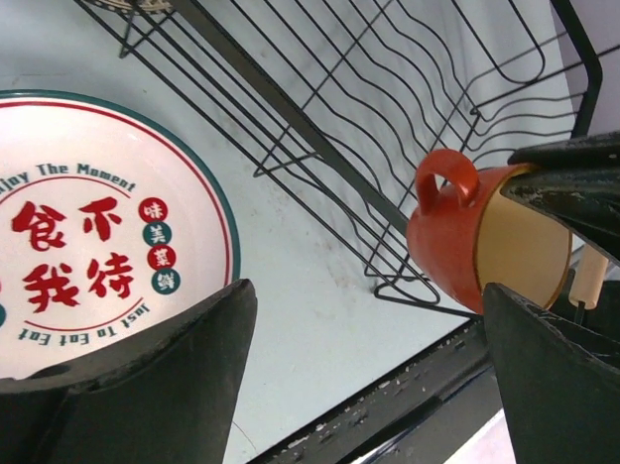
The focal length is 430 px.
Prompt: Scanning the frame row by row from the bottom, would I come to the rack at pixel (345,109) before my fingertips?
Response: nope

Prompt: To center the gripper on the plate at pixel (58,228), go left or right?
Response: left

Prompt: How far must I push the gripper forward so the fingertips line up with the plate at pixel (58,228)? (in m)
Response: around 0.088 m

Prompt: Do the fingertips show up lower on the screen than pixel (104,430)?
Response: nope

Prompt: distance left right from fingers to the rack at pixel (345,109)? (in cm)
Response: 2.2 cm to the left

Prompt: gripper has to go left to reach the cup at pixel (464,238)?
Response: nope

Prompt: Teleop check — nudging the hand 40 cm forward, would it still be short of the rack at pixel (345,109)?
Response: nope

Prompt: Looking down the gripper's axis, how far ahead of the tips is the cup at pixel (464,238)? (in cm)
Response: around 1.9 cm

